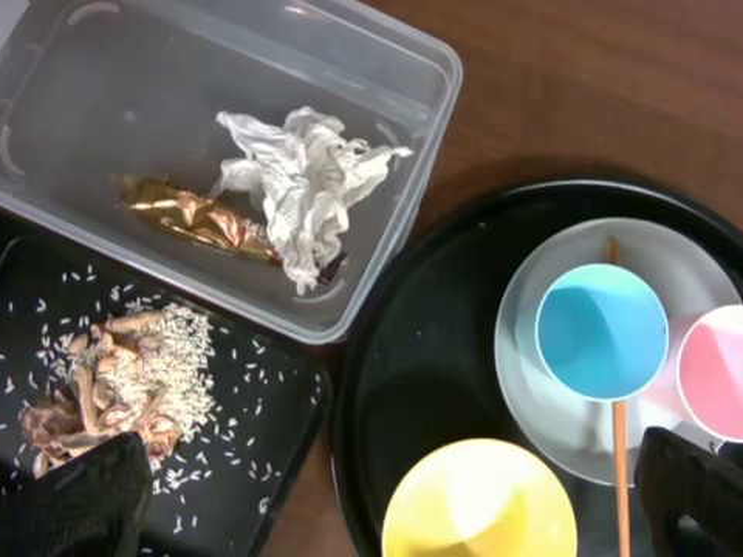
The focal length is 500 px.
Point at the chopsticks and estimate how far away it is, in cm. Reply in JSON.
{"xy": [619, 449], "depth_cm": 34.5}
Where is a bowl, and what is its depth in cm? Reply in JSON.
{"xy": [475, 503], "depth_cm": 34.8}
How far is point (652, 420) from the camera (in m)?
0.364
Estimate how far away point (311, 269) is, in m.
0.318
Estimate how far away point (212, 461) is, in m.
0.347
